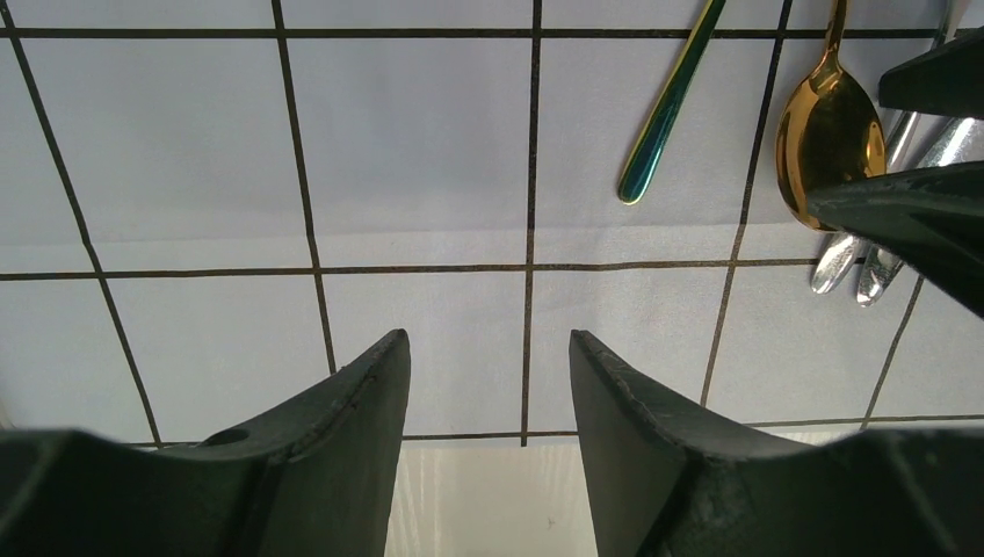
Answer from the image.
tool tip to the teal-green handle	3 inches
the gold spoon lateral side	Right
